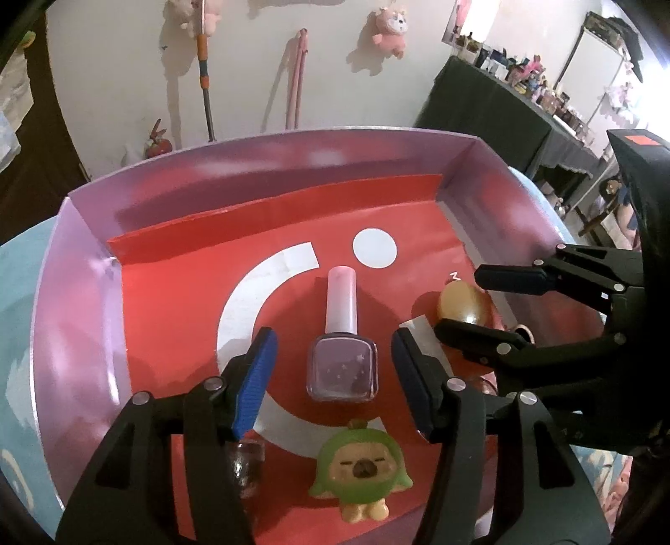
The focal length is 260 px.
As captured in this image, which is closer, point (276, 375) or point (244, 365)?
point (244, 365)

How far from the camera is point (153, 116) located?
0.74 metres

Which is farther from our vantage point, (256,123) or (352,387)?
(256,123)

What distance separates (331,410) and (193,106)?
1158 mm

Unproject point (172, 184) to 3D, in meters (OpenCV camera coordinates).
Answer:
(-0.092, -0.048, 0.122)

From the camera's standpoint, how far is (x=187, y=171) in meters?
0.12

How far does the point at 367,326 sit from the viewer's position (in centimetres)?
15.2

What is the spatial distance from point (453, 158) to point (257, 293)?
192 mm

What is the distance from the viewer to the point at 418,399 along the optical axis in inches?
2.99

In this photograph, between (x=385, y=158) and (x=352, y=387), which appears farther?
(x=385, y=158)

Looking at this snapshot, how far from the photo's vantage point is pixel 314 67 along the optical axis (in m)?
0.85

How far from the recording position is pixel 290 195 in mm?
156

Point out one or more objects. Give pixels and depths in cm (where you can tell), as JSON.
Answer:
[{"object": "lilac nail polish bottle", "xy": [342, 365], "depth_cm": 11.9}, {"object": "green-hooded animal figurine", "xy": [360, 470], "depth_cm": 8.1}, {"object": "ball", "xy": [465, 306], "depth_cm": 14.9}, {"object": "lilac-walled box", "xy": [76, 315]}, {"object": "small clear glass bottle", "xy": [247, 465]}]

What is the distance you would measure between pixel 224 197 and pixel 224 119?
105.3 centimetres

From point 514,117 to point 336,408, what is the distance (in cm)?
119.2

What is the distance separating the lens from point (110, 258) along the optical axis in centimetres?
13.1

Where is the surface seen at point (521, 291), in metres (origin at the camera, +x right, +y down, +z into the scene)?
(0.124, 0.016, 0.136)

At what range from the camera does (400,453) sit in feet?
0.30
